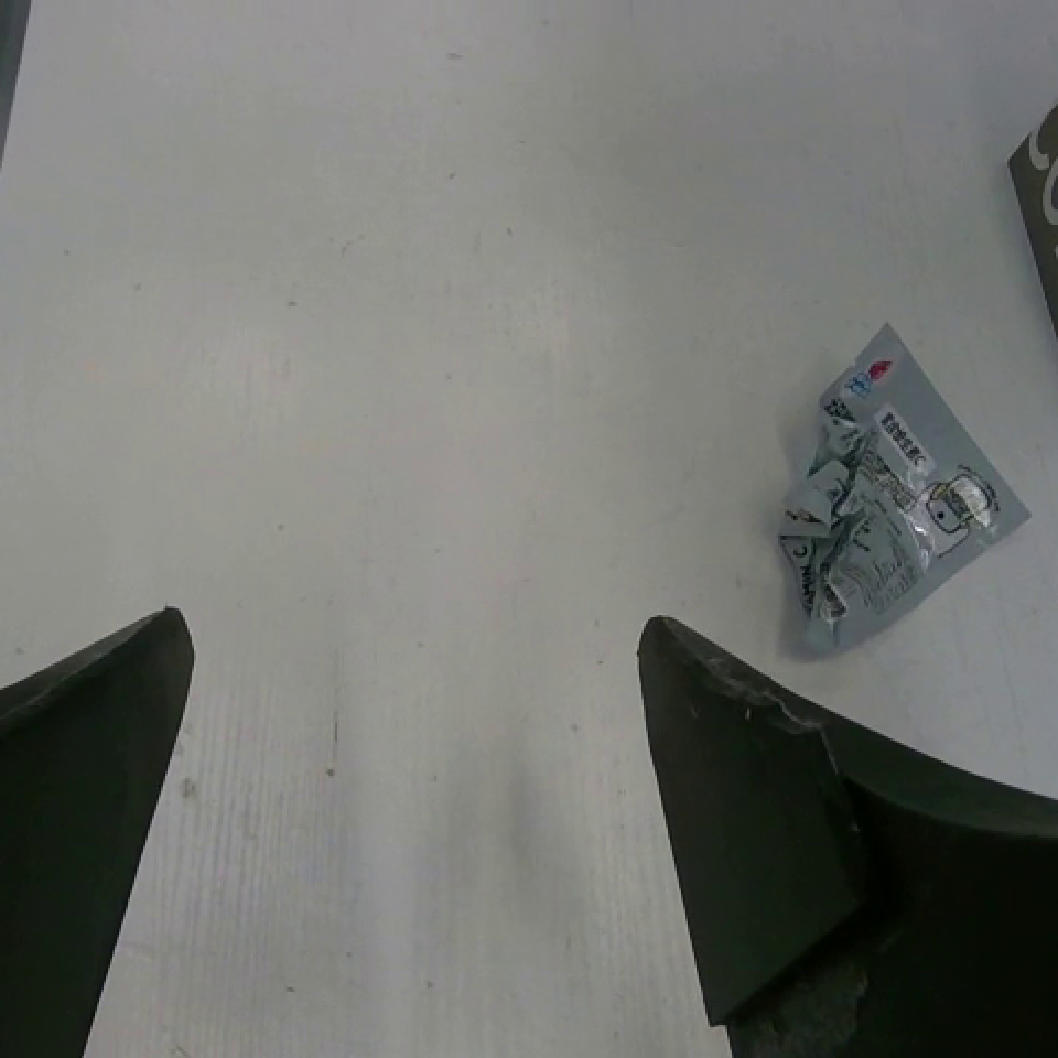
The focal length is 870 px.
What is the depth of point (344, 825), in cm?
28.1
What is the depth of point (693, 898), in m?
0.120
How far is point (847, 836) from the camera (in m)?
0.075
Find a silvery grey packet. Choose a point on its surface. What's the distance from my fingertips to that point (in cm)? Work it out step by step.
Where the fingertips would meet: pixel (411, 638), depth: about 14.9 cm
Silvery grey packet: pixel (900, 501), depth: about 30.3 cm
Ahead = object depth - fingertip depth = 30.3 - 14.9 = 15.4 cm
Right of the fingertips: about 16.6 cm
Down from the fingertips: about -3.1 cm
Distance = sqrt(ahead^2 + right^2 + down^2) = sqrt(15.4^2 + 16.6^2 + (-3.1)^2) = 22.9 cm
